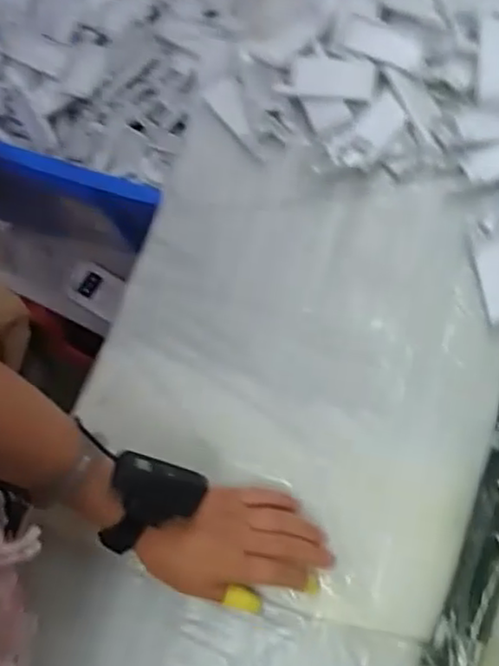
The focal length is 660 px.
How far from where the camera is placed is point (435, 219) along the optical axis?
633 mm

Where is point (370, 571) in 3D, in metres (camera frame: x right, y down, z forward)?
(0.106, 0.207, 0.568)

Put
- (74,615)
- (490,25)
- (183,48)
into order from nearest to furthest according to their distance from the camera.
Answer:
(74,615), (490,25), (183,48)

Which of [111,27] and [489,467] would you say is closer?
[489,467]

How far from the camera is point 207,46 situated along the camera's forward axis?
80.1 cm

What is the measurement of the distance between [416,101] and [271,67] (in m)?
0.145

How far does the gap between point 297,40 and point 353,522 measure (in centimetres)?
46.5

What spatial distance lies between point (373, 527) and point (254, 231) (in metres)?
0.303

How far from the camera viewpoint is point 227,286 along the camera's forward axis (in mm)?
650

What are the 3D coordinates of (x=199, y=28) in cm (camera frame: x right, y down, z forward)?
(-5.8, -36.4, 80.7)

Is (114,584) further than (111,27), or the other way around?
(111,27)

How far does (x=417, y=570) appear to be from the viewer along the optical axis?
1.852 ft

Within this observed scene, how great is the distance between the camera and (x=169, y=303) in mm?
644

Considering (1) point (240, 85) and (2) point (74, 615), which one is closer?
(2) point (74, 615)

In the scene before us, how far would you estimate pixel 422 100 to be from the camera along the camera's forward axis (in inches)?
25.49

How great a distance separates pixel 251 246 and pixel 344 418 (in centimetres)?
19.1

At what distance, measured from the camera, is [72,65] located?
2.684 ft

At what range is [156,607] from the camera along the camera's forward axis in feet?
1.823

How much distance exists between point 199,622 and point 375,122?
1.579 feet

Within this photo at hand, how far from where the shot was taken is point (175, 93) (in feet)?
2.586

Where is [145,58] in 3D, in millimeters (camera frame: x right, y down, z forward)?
(-124, -328, 810)

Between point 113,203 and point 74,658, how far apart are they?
0.444 metres

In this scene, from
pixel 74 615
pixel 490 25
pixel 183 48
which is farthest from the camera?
pixel 183 48
